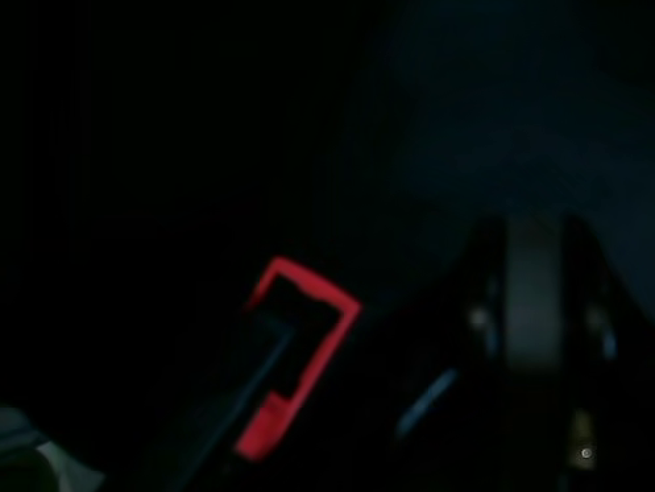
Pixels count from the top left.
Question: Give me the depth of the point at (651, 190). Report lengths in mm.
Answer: About 197 millimetres.

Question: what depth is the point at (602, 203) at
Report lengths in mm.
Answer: Estimated at 201 millimetres.

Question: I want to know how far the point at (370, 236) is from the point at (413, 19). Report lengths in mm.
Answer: roughly 63 millimetres

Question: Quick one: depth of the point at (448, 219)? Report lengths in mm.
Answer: The point at (448, 219) sits about 211 millimetres away.

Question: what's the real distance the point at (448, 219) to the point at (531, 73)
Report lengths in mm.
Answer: Best guess: 49 millimetres.

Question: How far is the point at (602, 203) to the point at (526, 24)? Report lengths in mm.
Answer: They're about 56 millimetres apart.

